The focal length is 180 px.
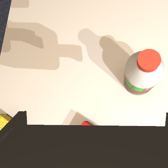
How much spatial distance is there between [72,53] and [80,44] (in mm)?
28

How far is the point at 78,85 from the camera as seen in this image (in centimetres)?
39.8

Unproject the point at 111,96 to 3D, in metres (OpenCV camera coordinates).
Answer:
(0.058, 0.025, 0.380)

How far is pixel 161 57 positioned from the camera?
376 mm

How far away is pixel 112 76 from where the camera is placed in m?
0.39

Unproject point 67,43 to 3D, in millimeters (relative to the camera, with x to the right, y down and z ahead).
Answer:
(-40, -99, 423)

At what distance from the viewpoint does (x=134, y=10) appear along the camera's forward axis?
0.41 m

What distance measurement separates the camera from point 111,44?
402 mm

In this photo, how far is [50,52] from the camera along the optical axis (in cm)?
42.7

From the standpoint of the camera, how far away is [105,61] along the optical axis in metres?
0.40

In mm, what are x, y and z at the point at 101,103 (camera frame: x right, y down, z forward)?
(37, 42, 381)

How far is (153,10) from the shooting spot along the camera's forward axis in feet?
1.31

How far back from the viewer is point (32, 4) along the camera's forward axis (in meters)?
0.47
